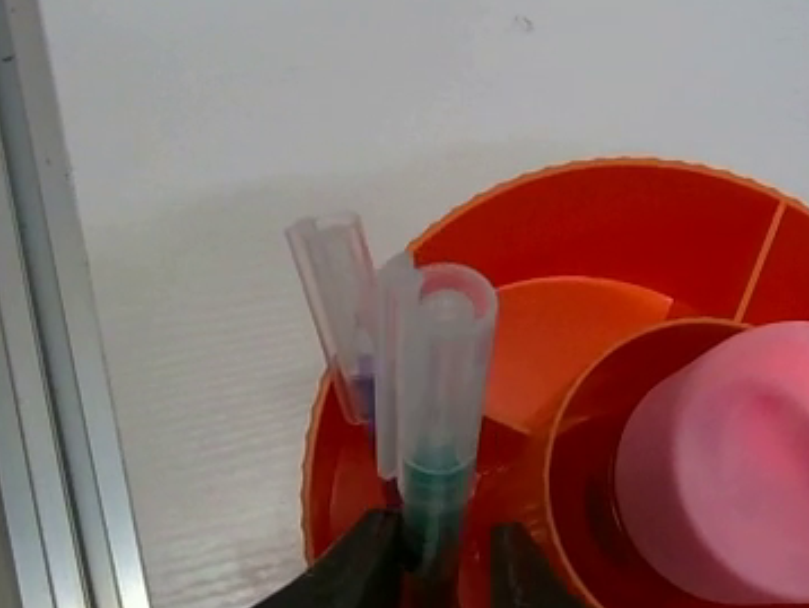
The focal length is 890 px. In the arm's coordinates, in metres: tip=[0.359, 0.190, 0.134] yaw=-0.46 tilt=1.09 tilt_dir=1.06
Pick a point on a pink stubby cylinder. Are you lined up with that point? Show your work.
Pink stubby cylinder: pixel (776, 464)
Spot straight below the gripper: (440, 538)
Gap right in the picture ~ 0.044 m
Gap up in the picture ~ 0.008 m
Picture right, in the arm's axes = (cos(yaw), sin(yaw)) = (cos(-0.46), sin(-0.46)) = (0.896, -0.444)
Picture up, in the arm's axes = (-sin(yaw), cos(yaw)) = (0.444, 0.896)
Move = gap right * picture right + gap up * picture up = 0.044 * (0.896, -0.444) + 0.008 * (0.444, 0.896) = (0.043, -0.012) m
New position = tip + move = (0.359, 0.190) + (0.043, -0.012) = (0.402, 0.178) m
Distance to move = sqrt(0.043**2 + (-0.012)**2) = 0.045 m
Lined up (within 0.02 m)? 0.045 >= 0.02, so no
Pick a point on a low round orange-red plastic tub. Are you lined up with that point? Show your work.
Low round orange-red plastic tub: pixel (658, 195)
Spot straight below the gripper: (440, 538)
Gap right in the picture ~ 0.051 m
Gap up in the picture ~ 0.084 m
Picture right, in the arm's axes = (cos(yaw), sin(yaw)) = (cos(-0.46), sin(-0.46)) = (0.896, -0.444)
Picture up, in the arm's axes = (-sin(yaw), cos(yaw)) = (0.444, 0.896)
Move = gap right * picture right + gap up * picture up = 0.051 * (0.896, -0.444) + 0.084 * (0.444, 0.896) = (0.083, 0.053) m
New position = tip + move = (0.359, 0.190) + (0.083, 0.053) = (0.442, 0.243) m
Distance to move = sqrt(0.083**2 + 0.053**2) = 0.098 m
Lined up (within 0.02 m)? 0.098 >= 0.02, so no
